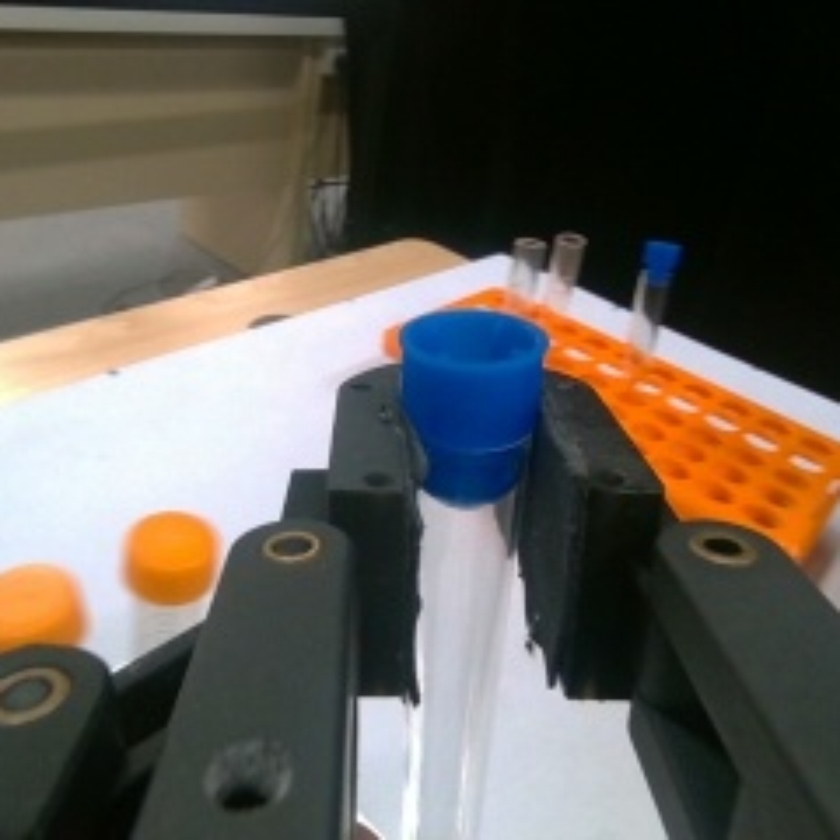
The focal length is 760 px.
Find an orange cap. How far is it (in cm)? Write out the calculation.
Pixel: (173, 540)
Endpoints: (171, 512), (171, 603)
Size in pixels = 603 - 512 = 91 px
Physical size ≈ 2.1 cm
Depth = focal length × physical size / size in pixels = 760 × 2.1 / 91 = 17.5 cm
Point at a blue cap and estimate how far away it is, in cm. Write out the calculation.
Pixel: (477, 414)
Endpoints: (404, 406), (537, 406)
Size in pixels = 537 - 404 = 133 px
Physical size ≈ 1.7 cm
Depth = focal length × physical size / size in pixels = 760 × 1.7 / 133 = 9.7 cm
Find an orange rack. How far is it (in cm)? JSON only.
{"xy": [761, 474], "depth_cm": 37.1}
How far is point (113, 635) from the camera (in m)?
0.299
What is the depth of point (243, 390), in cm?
46.1
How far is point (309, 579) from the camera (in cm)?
6.9
